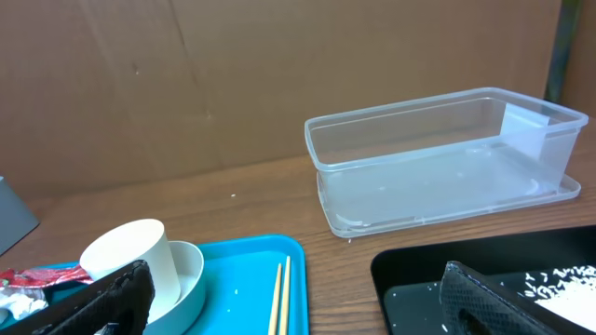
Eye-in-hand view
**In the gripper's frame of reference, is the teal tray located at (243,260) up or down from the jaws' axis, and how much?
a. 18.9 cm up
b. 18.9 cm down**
b. 18.9 cm down

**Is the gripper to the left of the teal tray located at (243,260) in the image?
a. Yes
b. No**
b. No

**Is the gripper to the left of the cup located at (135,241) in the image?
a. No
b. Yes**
a. No

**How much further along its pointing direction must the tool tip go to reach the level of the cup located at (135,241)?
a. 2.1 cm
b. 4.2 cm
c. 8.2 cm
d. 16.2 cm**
d. 16.2 cm

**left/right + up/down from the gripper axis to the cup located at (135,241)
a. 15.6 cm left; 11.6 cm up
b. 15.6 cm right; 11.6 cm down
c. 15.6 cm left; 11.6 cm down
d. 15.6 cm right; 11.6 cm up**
c. 15.6 cm left; 11.6 cm down

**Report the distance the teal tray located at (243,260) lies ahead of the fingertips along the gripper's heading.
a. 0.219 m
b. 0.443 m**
a. 0.219 m

